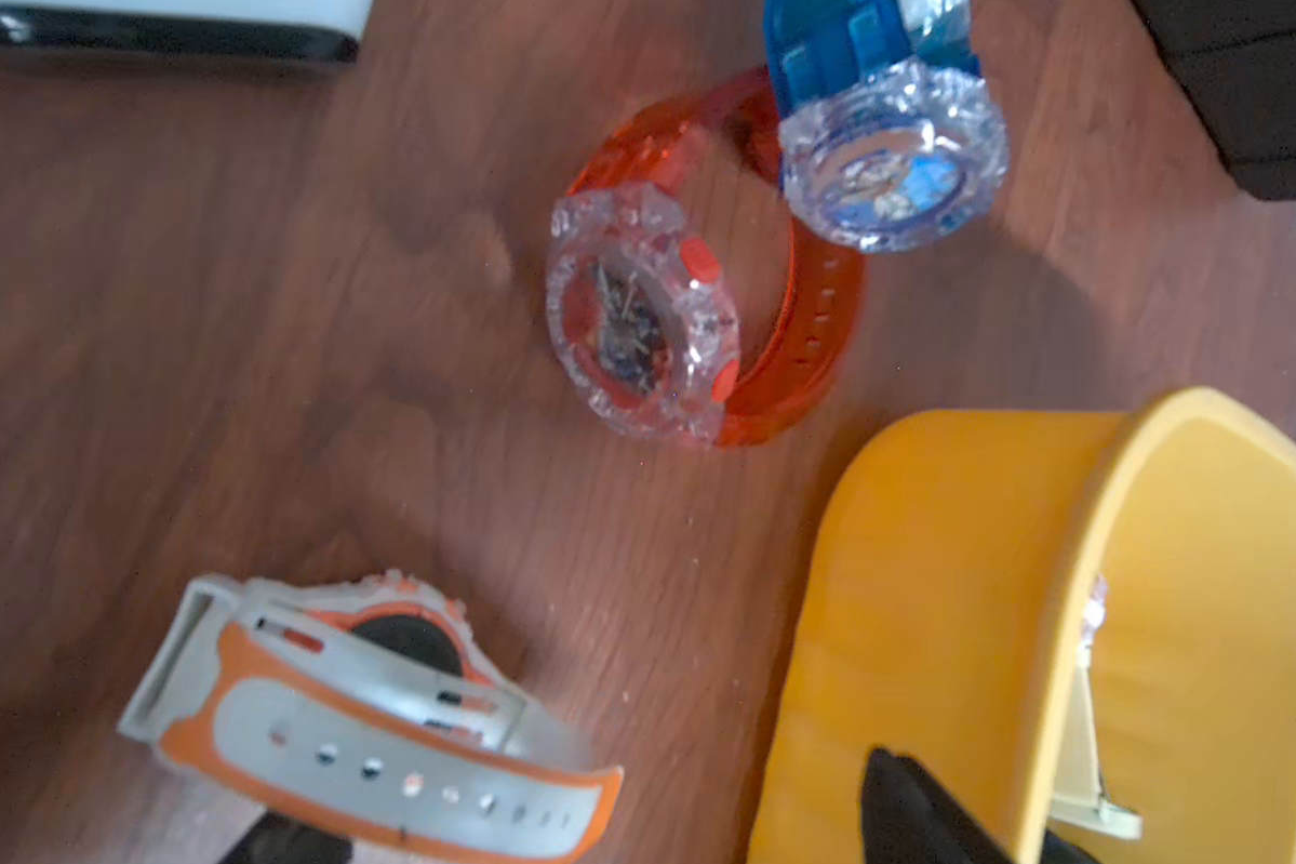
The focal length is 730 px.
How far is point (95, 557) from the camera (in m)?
0.097
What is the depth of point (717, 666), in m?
0.161
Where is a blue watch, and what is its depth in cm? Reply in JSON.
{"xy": [894, 124], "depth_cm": 11.1}
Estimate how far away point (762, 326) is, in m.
0.159
